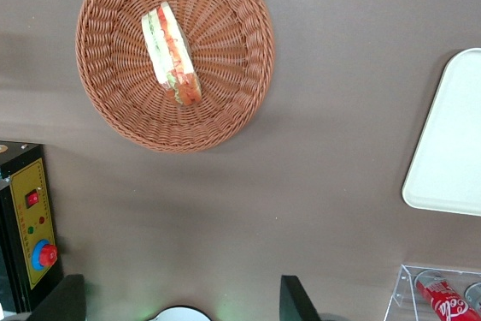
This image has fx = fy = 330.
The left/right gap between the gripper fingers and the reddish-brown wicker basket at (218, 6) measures 3 centimeters right.
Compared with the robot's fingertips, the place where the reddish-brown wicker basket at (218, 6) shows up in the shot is higher.
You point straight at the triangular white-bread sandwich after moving 5 centimeters left and 20 centimeters up.
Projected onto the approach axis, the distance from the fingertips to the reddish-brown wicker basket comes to 37 centimeters.
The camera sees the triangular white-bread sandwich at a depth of 46 centimeters.
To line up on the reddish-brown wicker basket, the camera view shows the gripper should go up.
